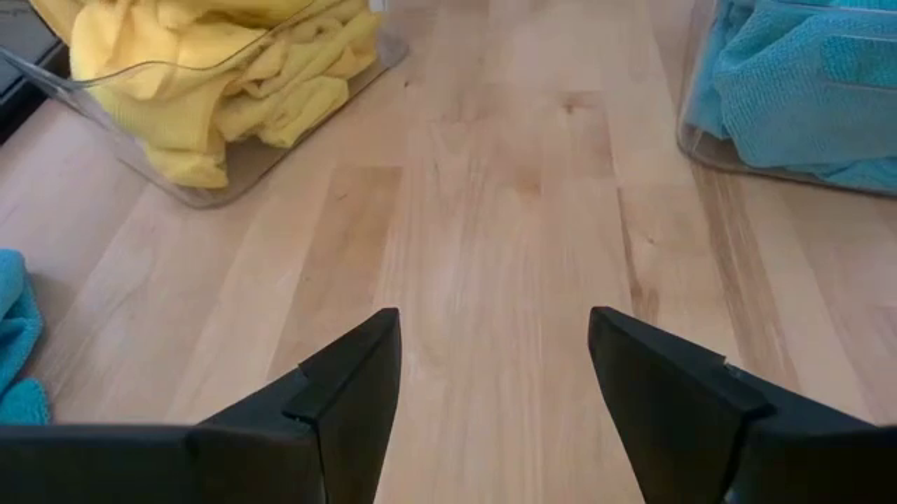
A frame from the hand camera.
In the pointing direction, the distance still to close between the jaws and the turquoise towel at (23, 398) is 9.6 cm.
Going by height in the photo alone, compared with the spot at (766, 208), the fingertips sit lower.
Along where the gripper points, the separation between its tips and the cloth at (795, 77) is 13.6 cm.
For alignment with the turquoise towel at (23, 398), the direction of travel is left.
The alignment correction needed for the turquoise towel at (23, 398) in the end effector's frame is 23.2 cm to the left and 9.3 cm down.
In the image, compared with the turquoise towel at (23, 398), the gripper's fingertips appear higher.
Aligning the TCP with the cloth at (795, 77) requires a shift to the right.
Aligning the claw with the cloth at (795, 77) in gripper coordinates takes 15.5 cm to the right and 6.3 cm up.
